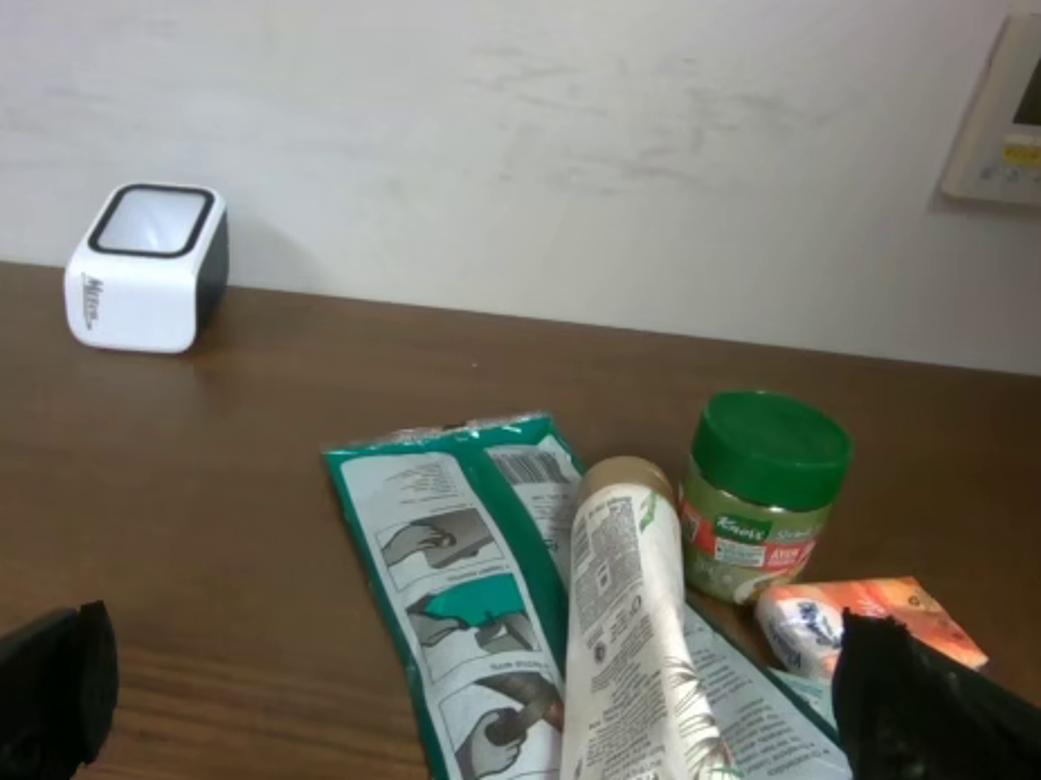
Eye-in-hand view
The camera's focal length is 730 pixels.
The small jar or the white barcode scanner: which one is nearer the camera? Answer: small jar
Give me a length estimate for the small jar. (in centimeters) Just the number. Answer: 9.9
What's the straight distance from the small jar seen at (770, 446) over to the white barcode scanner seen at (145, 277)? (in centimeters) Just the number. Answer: 40.1
